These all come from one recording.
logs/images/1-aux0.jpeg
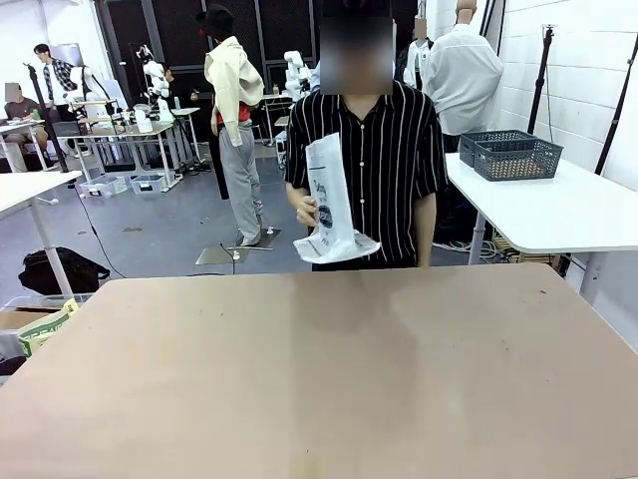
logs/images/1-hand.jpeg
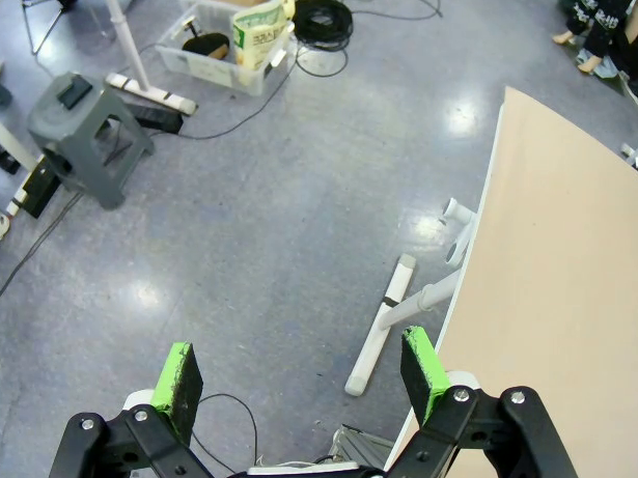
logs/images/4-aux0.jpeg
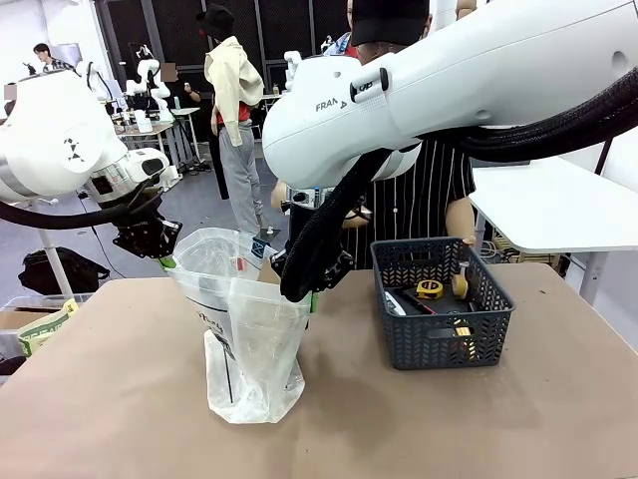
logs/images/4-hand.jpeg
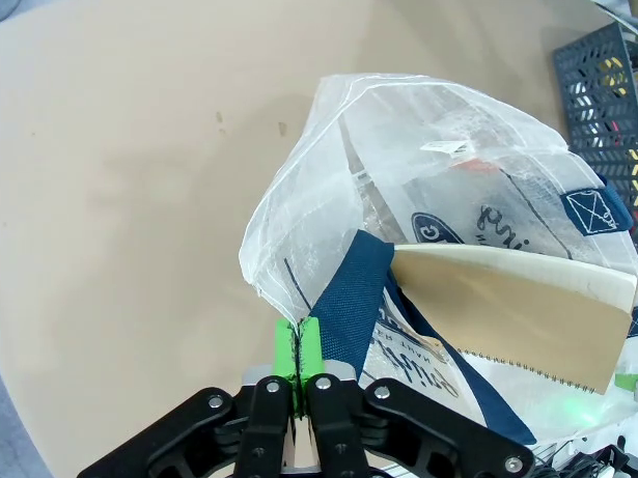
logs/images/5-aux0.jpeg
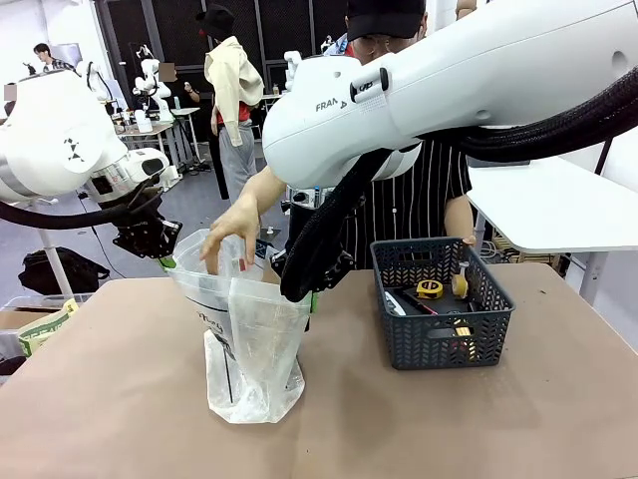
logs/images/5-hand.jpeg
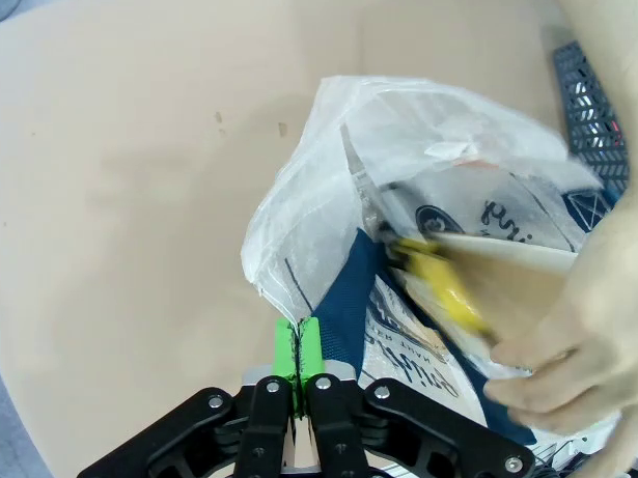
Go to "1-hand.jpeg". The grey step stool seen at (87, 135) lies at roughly 108.5 cm from the camera.
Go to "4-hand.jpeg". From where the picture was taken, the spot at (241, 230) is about 33.8 cm away.
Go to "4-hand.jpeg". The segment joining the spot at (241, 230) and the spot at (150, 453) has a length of 26.9 cm.
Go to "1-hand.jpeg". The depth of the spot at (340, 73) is 163.3 cm.
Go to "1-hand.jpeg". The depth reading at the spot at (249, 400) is 117.2 cm.
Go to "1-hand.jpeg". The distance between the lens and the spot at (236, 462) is 109.7 cm.
